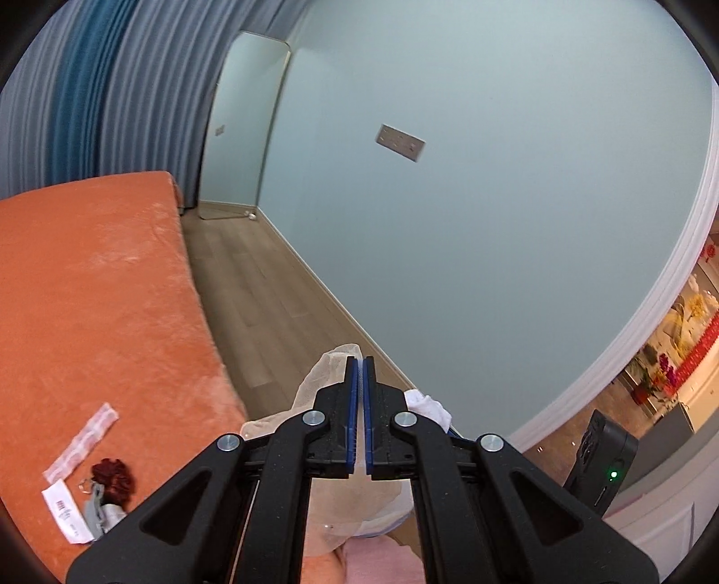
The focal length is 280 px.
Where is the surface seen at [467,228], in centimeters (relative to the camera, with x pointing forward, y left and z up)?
(90.3, -37.6, 22.3)

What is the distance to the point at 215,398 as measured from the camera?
0.421 metres

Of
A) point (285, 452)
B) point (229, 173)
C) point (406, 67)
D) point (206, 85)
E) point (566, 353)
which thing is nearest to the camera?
point (285, 452)

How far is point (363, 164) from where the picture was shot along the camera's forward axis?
1.191 m

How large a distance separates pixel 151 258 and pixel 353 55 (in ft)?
4.598

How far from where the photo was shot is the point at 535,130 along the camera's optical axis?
641 millimetres

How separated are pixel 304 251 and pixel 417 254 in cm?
80.7

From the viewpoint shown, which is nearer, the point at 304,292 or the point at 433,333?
the point at 433,333

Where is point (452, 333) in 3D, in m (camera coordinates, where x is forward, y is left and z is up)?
(1.010, -0.354, -0.157)

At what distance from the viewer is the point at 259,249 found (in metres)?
1.720

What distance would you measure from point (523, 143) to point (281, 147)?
1567mm

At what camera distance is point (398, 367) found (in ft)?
4.044

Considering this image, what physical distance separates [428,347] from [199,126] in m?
1.942

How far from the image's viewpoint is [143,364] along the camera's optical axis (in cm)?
39.4

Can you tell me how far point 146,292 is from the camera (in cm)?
52.0

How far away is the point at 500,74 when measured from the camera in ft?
2.146

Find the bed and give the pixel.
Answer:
(90,292)

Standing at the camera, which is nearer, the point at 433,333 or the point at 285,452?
the point at 285,452
